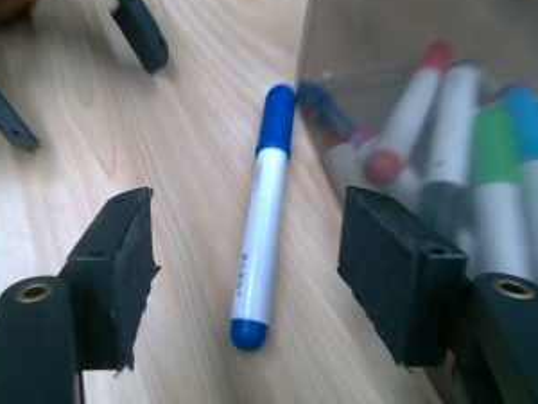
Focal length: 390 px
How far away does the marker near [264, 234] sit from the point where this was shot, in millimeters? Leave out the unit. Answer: 164
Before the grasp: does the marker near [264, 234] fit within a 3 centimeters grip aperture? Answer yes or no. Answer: Yes
